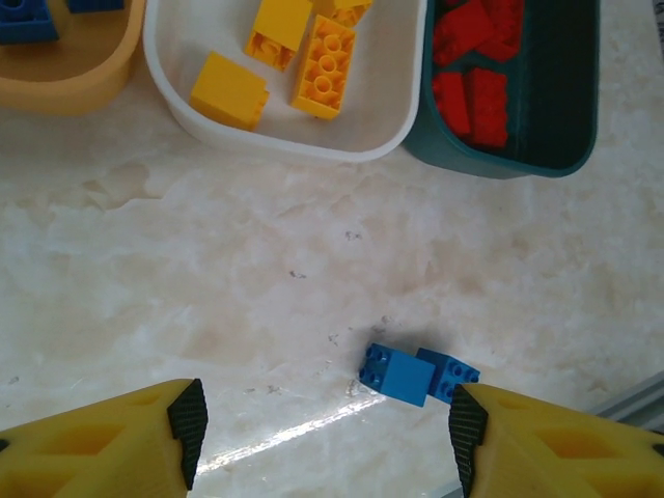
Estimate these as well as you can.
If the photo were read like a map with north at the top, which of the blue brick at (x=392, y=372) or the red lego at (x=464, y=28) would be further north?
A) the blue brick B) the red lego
B) the red lego
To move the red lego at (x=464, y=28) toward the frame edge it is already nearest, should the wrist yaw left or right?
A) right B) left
B) left
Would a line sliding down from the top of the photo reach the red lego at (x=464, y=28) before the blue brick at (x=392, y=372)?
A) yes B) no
A) yes
